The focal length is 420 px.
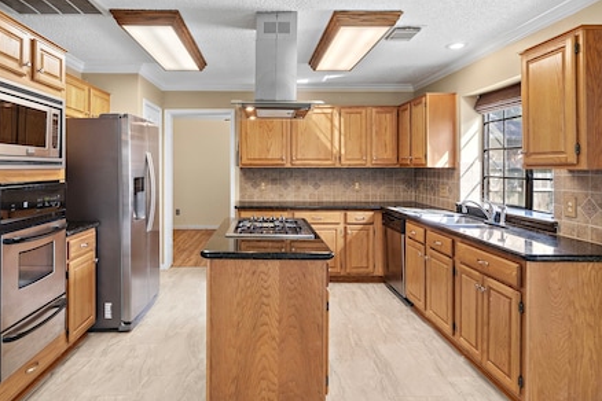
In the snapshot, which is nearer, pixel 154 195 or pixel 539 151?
pixel 539 151

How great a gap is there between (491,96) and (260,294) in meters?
3.05

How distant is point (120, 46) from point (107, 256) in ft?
6.20

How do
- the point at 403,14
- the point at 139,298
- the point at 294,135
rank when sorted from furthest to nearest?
the point at 294,135 → the point at 139,298 → the point at 403,14

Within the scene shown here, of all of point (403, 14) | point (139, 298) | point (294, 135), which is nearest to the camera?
point (403, 14)

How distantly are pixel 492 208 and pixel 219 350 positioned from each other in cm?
255

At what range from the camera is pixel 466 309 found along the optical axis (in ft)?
10.2

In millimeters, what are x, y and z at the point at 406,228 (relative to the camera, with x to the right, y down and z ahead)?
(1017, 264, 4261)

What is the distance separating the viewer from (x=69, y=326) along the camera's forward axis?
2896 mm

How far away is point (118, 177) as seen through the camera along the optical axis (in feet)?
10.9

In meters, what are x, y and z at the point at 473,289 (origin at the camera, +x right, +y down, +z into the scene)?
(1.15, 0.59, 2.99)

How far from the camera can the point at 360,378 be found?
2838mm

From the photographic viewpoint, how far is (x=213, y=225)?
29.3ft

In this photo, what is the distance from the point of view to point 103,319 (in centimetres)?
339

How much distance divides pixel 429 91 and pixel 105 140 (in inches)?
151

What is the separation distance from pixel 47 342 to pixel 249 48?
2782 millimetres

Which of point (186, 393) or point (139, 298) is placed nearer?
point (186, 393)

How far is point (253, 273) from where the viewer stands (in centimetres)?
228

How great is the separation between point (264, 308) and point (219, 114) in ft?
12.9

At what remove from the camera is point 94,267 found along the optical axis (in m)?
3.28

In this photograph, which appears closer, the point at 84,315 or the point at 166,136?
the point at 84,315

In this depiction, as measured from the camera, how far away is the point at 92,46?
3.57 metres

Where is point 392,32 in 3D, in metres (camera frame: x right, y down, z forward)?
(0.73, -1.36, 3.35)
